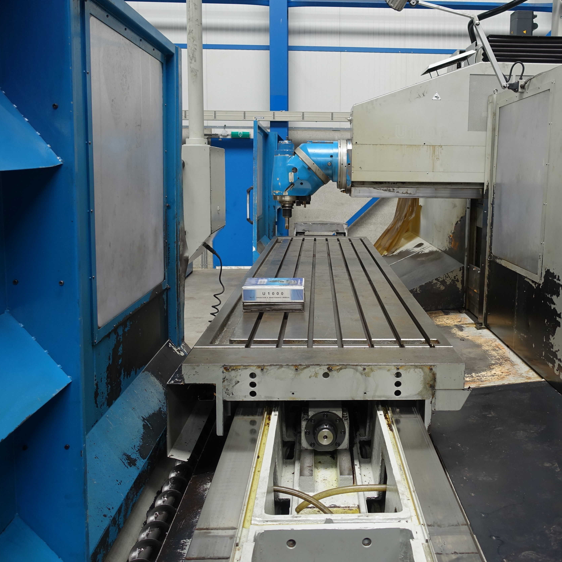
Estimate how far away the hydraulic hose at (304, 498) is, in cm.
192.2
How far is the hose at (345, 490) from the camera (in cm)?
192.8
